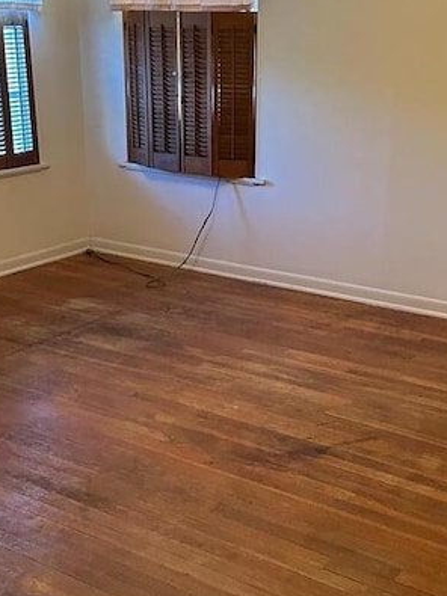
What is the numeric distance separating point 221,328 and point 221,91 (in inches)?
56.3

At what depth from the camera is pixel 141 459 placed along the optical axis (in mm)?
3123

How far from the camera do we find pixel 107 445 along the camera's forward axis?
3231mm

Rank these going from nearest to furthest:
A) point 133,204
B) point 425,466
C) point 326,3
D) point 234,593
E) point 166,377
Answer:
1. point 234,593
2. point 425,466
3. point 166,377
4. point 326,3
5. point 133,204

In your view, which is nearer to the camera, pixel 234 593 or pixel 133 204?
pixel 234 593

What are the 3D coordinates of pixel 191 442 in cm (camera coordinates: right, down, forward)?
(-12, 54, 324)

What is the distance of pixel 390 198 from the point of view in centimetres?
463

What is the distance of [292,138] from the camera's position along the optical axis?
488 cm

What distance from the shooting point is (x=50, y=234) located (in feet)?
18.6

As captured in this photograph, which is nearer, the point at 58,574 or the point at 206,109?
the point at 58,574

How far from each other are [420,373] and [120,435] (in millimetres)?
1399

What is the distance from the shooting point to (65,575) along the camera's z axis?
8.13ft

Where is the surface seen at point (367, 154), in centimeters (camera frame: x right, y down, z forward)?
(76, -76, 464)

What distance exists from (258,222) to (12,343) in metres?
1.65

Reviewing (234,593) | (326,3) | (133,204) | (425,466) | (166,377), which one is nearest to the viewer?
(234,593)

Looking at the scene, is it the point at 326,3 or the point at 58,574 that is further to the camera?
the point at 326,3

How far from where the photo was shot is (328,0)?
457 cm

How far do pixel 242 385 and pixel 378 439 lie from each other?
2.35ft

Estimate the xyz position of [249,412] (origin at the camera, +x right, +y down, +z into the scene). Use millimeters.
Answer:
(106, 458, 3491)

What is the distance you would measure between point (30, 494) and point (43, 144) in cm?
304

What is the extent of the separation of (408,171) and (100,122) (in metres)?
2.12

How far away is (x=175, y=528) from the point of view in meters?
2.69

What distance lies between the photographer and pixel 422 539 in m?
2.62
